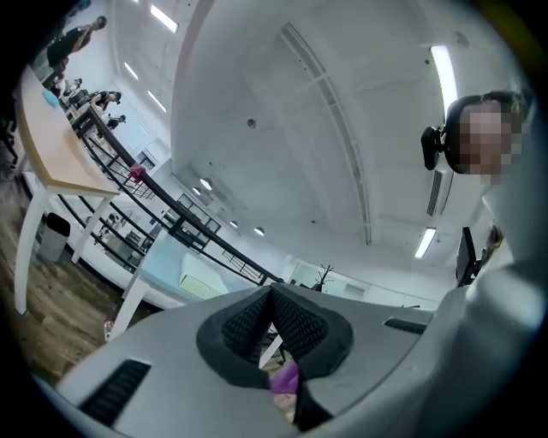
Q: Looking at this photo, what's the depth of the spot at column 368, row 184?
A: 230.1cm
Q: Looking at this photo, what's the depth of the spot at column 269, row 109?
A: 219.1cm
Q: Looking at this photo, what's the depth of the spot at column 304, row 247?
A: 493.0cm
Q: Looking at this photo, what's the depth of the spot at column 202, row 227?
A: 124.9cm
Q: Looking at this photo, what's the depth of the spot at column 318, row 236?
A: 484.6cm
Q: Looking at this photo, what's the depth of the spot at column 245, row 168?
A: 408.9cm
